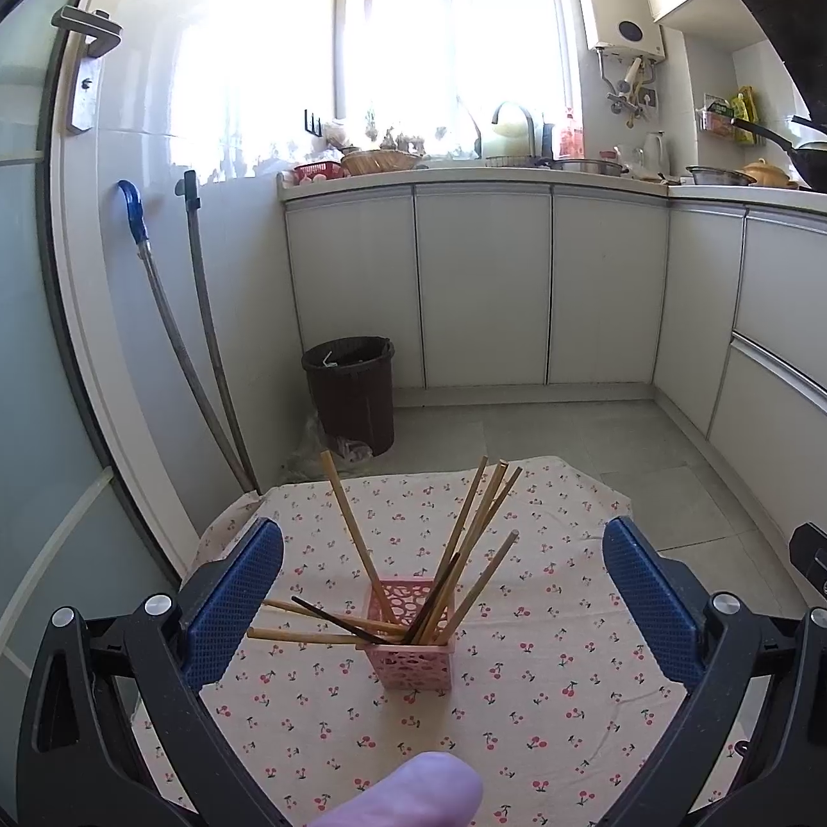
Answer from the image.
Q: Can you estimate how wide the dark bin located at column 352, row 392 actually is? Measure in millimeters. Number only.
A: 231
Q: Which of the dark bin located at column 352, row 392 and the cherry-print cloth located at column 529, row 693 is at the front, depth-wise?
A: cherry-print cloth
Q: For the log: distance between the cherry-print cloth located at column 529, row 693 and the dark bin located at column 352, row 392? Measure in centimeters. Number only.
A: 84.1
